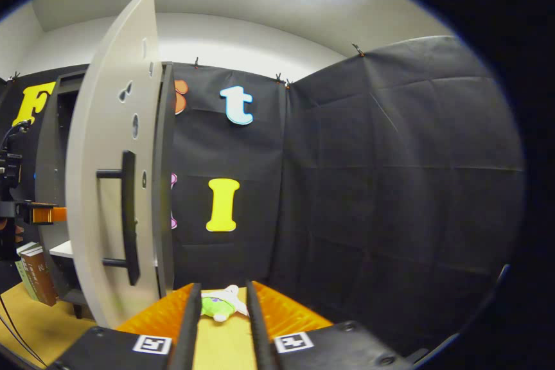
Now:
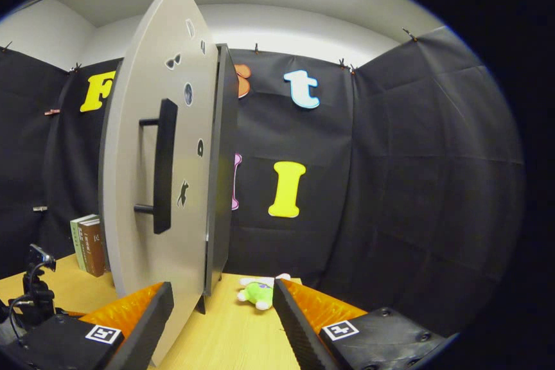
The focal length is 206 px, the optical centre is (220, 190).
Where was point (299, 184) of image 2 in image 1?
[234, 199]
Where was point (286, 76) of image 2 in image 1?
[223, 92]
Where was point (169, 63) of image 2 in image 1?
[122, 95]
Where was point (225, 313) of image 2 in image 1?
hidden
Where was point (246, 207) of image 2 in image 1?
[185, 225]
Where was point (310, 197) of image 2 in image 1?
[245, 210]
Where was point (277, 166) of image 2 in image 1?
[212, 183]
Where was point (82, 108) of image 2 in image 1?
[14, 123]
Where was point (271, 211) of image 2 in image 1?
[209, 226]
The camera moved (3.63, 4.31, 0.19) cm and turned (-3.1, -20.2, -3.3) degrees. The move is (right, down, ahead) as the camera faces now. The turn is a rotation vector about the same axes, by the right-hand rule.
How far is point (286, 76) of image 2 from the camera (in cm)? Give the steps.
Match in image 1: (223, 92)
Lens distortion: too large to triangulate
Estimated depth ≈ 88.9 cm
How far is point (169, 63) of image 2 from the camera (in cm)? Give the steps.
Match in image 1: (122, 95)
Lens distortion: too large to triangulate
Estimated depth ≈ 22.1 cm
